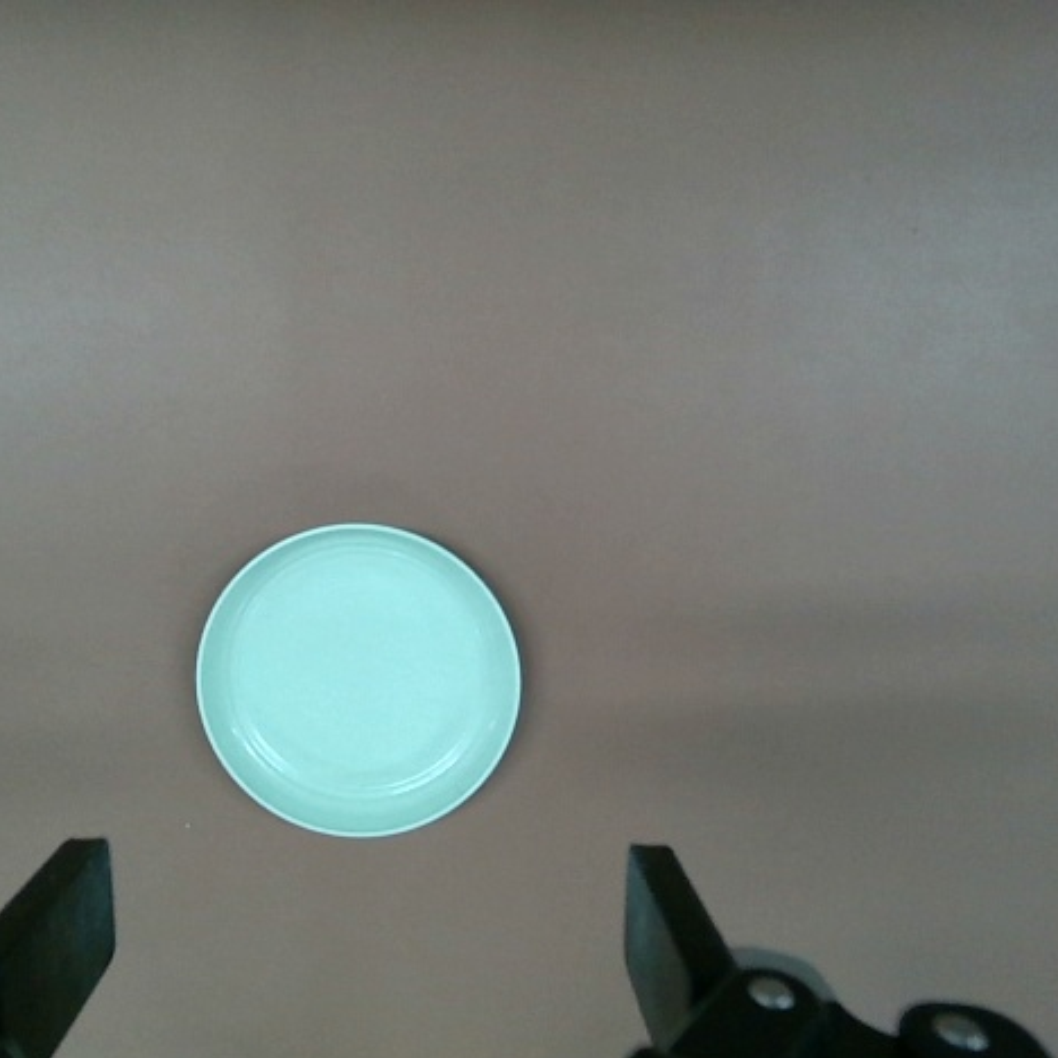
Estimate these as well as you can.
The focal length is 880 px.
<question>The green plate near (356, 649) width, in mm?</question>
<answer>197 mm</answer>
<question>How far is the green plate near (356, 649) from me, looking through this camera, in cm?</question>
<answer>55.2 cm</answer>
